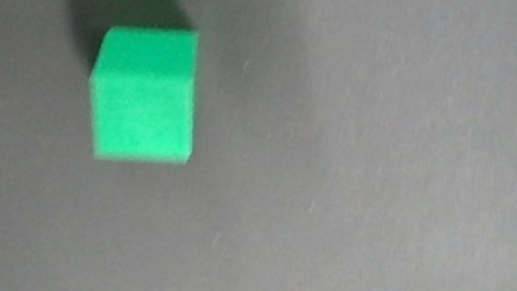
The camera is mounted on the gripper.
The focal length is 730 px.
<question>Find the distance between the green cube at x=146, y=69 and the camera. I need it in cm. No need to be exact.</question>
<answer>The depth is 25 cm.</answer>
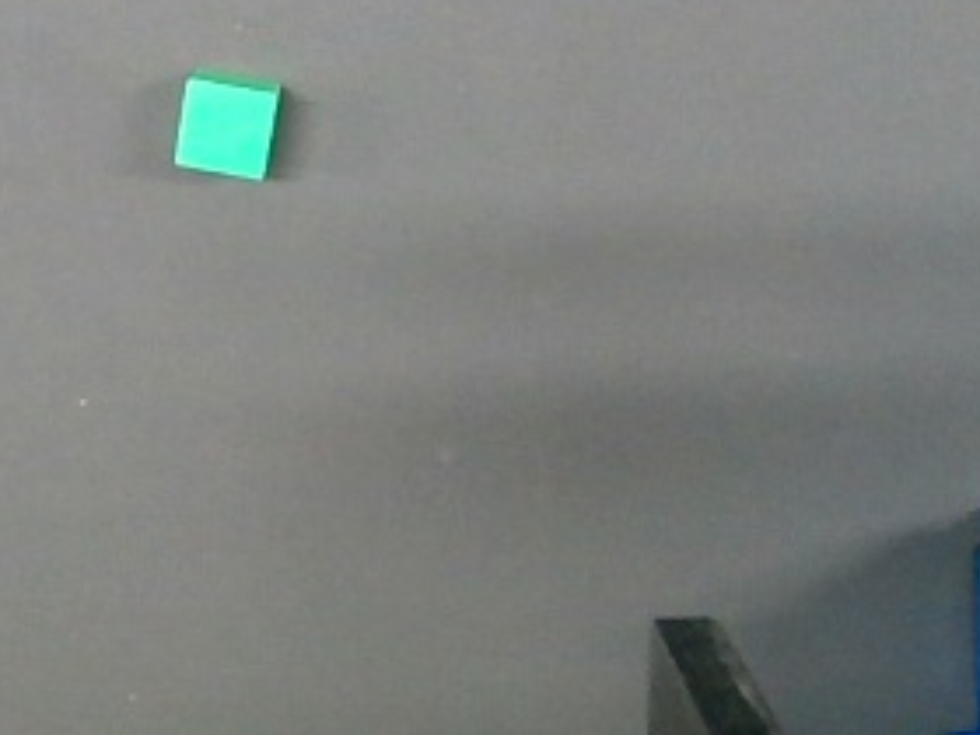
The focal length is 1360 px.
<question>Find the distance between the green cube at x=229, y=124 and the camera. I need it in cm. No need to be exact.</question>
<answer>The depth is 56 cm.</answer>
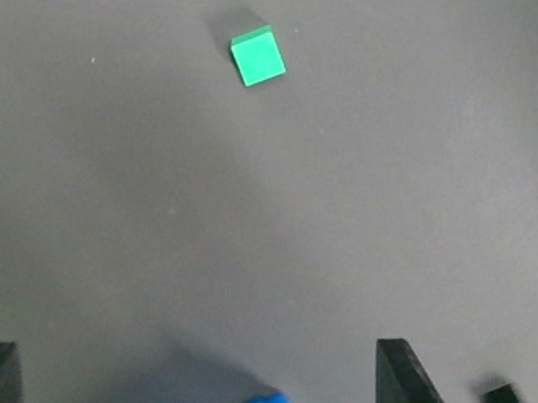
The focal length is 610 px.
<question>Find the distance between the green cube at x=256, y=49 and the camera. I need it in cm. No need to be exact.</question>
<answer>The depth is 52 cm.</answer>
